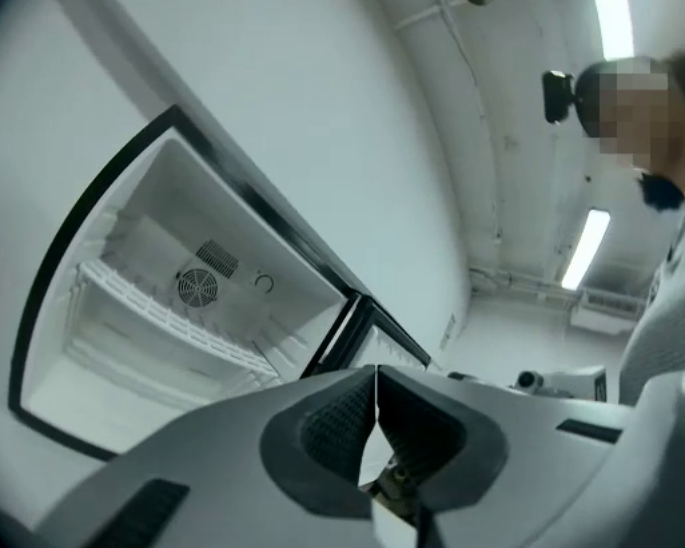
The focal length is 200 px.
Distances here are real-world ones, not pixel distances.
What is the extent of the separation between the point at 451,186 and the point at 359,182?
1.484m

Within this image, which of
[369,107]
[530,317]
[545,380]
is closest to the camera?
[545,380]

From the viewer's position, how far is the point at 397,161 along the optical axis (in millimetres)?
1274

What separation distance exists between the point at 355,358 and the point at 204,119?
96.7 cm

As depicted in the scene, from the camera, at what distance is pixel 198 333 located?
0.301m

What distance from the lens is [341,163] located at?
991 mm

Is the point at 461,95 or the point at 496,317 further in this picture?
the point at 496,317

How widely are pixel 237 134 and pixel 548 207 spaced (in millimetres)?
2903

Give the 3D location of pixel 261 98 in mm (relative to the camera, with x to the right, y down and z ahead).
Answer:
(-361, -714, 655)

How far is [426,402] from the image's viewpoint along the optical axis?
0.066 m

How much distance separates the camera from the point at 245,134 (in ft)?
2.204

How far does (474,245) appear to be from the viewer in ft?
8.218

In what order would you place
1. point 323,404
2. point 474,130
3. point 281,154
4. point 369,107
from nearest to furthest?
1. point 323,404
2. point 281,154
3. point 369,107
4. point 474,130

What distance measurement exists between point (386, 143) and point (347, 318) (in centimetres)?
127.2

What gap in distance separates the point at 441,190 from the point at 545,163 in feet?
3.830

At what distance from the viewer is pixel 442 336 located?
258.3 centimetres

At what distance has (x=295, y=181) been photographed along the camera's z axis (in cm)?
86.1

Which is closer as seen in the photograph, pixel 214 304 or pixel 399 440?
pixel 399 440

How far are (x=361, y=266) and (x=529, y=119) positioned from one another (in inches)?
80.48

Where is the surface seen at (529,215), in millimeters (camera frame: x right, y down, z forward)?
(2249, -705, 1777)

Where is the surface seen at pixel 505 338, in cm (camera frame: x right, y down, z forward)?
(273.1, 115.1, 270.0)

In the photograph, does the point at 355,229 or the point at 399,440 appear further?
the point at 355,229

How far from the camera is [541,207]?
62.91 inches
